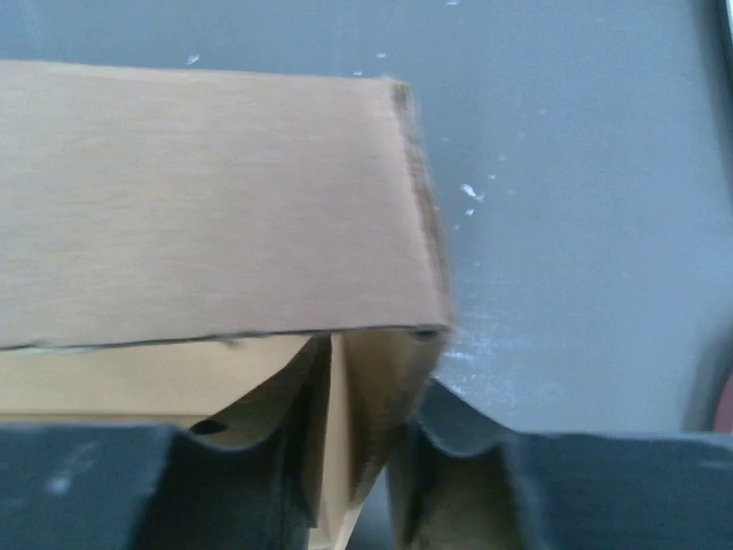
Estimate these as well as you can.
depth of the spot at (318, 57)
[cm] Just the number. 23.7
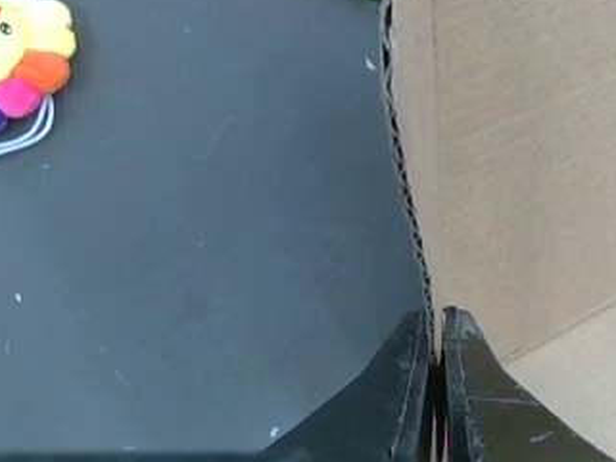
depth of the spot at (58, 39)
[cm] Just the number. 30.6
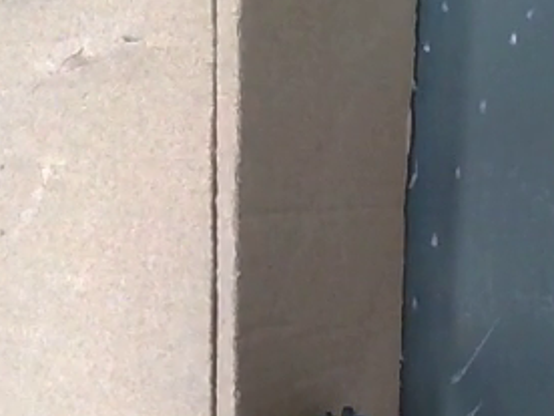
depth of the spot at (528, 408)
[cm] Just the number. 16.3
